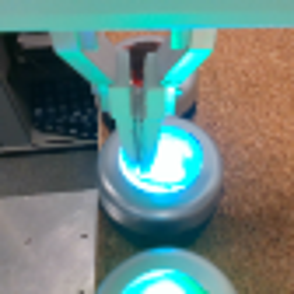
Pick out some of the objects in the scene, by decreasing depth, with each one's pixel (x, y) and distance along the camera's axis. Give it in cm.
black keyboard: [61, 106]; 166.0 cm
grey metal plate: [47, 243]; 63.5 cm
round silver push light: [180, 190]; 17.8 cm
round silver push light: [159, 271]; 15.4 cm

